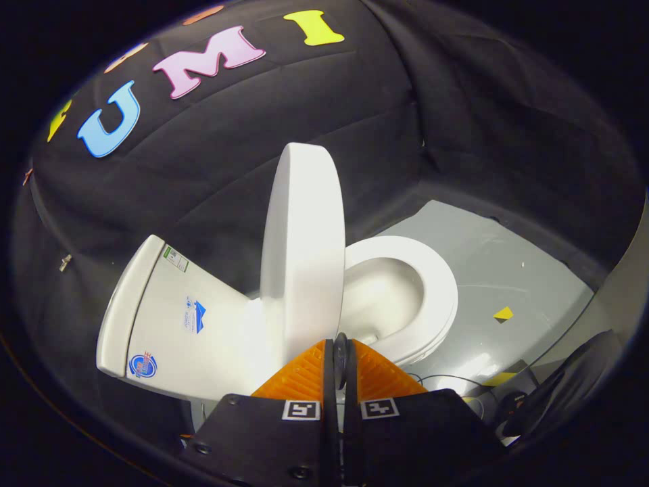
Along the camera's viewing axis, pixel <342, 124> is 74.4 cm out.
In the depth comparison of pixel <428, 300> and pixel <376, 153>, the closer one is pixel <428, 300>.
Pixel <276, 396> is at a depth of 7.2 cm.
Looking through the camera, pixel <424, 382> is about 49.1 cm away.
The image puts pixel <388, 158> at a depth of 92.1 cm.
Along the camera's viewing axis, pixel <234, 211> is 83.7 cm out.
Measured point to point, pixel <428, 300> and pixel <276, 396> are 36.9 cm apart.
